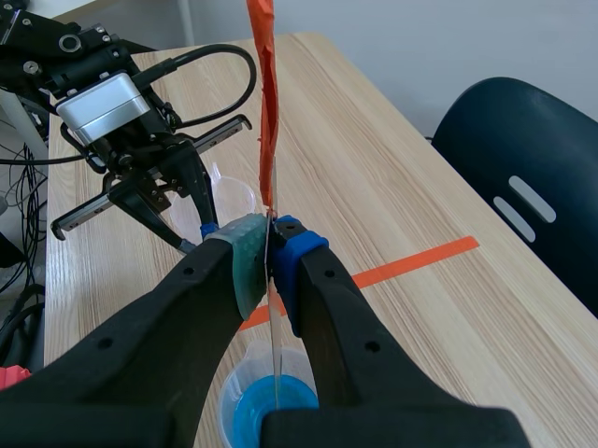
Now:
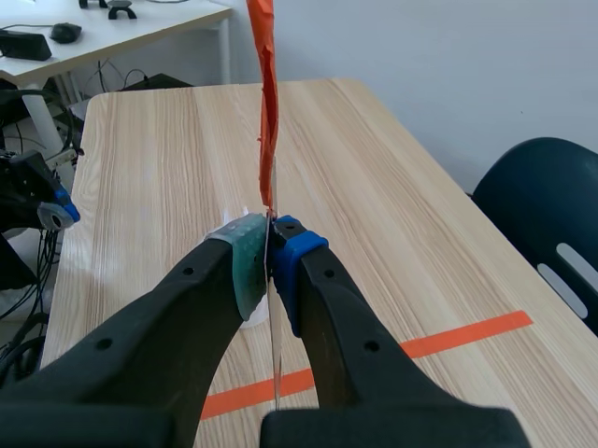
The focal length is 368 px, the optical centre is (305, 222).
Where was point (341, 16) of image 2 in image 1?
out of view
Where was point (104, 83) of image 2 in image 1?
hidden
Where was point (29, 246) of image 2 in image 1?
[12, 226]
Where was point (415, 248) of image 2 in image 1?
[376, 190]
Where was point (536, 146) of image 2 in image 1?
[489, 85]
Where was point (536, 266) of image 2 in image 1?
[492, 200]
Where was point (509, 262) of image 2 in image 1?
[461, 195]
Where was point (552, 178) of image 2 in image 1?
[502, 116]
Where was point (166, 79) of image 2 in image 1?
[128, 45]
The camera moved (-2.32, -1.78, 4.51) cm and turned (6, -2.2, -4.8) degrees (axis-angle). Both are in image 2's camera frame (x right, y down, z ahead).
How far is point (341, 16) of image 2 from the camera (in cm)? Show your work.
Same point in image 1: out of view, so can't triangulate
Estimated depth ≈ 103.3 cm
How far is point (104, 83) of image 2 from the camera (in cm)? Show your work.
Same point in image 1: hidden, so can't triangulate
Estimated depth ≈ 174.9 cm
